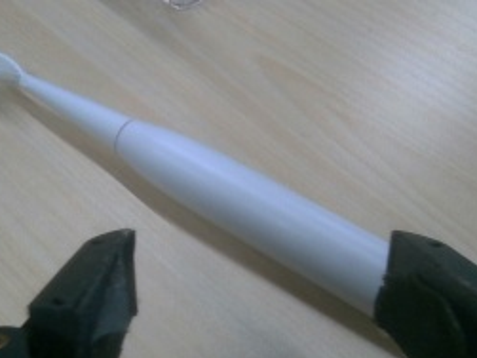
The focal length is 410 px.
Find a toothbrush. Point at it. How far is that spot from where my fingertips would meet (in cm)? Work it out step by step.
Where the fingertips would meet: at (254, 252), depth ≈ 11.2 cm
Toothbrush: at (238, 197), depth ≈ 15.3 cm
Forward = object depth − fingertip depth = 15.3 − 11.2 = 4.1 cm
Right of the fingertips ≈ -0.3 cm
Down from the fingertips ≈ -1.8 cm
Total distance = √(forward² + right² + down²) = √(4.1² + (-0.3)² + (-1.8)²) = 4.5 cm
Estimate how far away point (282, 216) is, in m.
0.150
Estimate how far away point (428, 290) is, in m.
0.080
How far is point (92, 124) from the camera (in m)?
0.172
